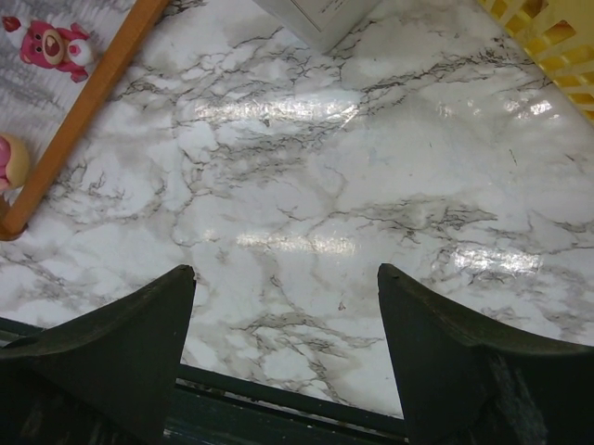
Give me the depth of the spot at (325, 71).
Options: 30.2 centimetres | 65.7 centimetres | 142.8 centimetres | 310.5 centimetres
30.2 centimetres
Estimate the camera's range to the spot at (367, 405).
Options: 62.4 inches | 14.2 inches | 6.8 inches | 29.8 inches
14.2 inches
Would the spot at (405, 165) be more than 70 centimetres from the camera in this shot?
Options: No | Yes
No
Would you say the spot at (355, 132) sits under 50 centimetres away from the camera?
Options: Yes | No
Yes
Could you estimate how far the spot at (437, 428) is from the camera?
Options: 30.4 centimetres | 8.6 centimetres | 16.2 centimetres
8.6 centimetres
